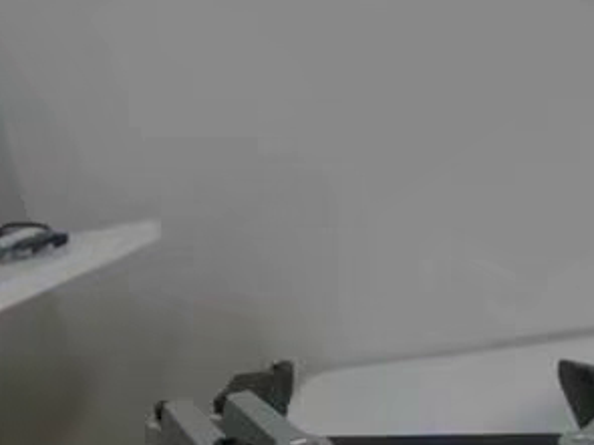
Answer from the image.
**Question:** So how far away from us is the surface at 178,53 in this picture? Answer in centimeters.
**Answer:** 73.3 cm.

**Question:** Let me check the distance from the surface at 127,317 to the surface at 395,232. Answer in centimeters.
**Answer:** 34.2 cm.

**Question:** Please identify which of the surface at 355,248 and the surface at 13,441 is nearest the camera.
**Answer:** The surface at 355,248.

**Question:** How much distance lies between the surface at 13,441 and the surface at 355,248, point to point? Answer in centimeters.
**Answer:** 53.6 cm.

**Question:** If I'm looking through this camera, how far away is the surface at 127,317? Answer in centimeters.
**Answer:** 82.2 cm.

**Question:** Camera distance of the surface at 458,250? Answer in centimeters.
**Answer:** 68.2 cm.

